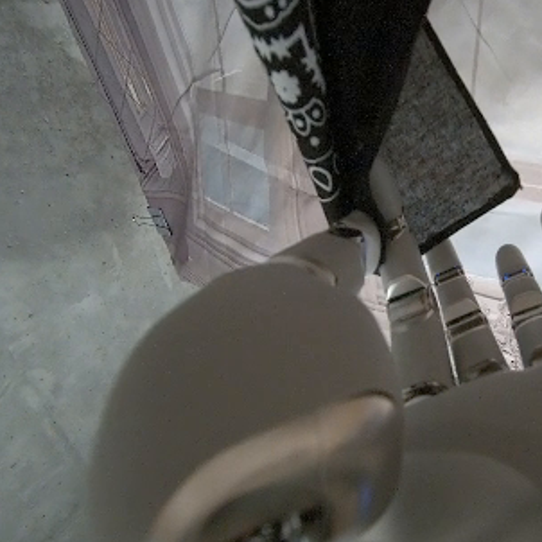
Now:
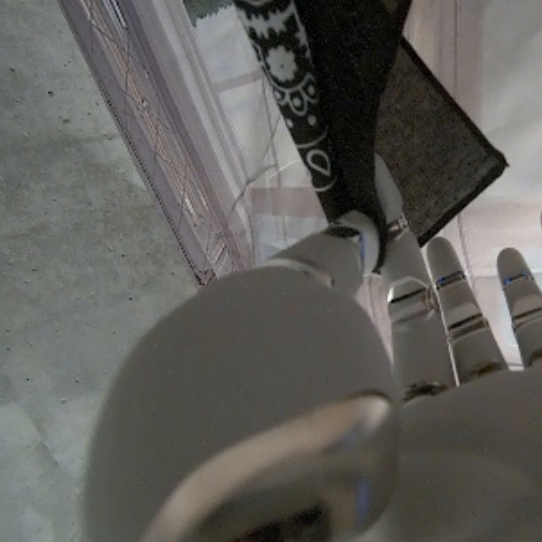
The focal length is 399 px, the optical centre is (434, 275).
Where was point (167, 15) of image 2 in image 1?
out of view
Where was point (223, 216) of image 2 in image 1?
[167, 109]
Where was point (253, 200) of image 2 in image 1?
[198, 99]
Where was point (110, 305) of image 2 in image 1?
[45, 178]
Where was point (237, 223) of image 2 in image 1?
[181, 119]
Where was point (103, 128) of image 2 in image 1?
out of view
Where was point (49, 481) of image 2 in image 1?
out of view
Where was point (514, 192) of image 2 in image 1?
hidden
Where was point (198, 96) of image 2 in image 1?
out of view
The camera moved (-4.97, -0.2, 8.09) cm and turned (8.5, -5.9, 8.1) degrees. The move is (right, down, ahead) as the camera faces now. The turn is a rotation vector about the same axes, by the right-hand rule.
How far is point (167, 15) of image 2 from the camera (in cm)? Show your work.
Match in image 1: out of view, so can't triangulate
Depth by eye ≈ 44.7 cm
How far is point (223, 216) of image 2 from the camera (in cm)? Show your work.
Match in image 1: (167, 109)
Lens distortion: small, but non-square pixels can throw off triangulation
Depth by eye ≈ 56.6 cm
